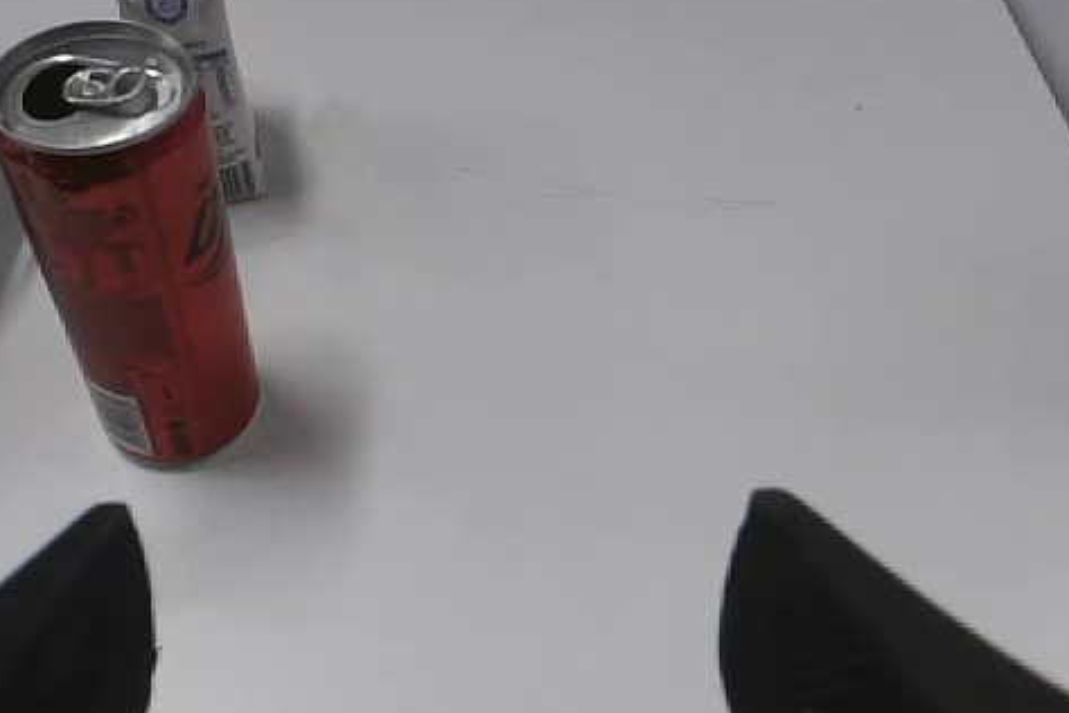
Set the gripper width for the cola: how wide is it in centimeters? Format: JSON
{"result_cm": 5.1}

Guess how far the cola is from the lens. (in centimeters) Format: JSON
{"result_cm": 28.8}

